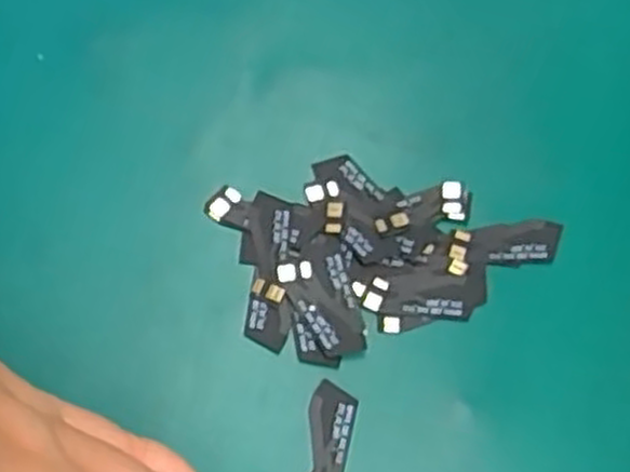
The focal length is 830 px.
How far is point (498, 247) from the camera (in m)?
0.265
